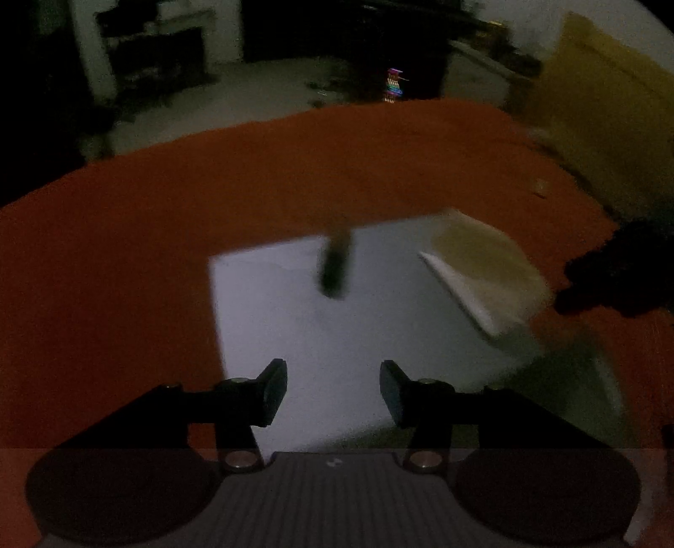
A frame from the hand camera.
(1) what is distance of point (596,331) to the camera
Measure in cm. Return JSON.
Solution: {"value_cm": 36.1}
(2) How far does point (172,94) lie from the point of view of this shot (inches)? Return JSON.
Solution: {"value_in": 83.8}
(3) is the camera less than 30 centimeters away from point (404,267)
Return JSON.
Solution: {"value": false}
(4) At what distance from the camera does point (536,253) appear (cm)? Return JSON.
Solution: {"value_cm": 44.6}
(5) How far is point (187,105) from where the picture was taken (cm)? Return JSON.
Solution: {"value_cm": 197.0}
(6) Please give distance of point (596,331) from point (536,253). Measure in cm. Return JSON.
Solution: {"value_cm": 16.7}
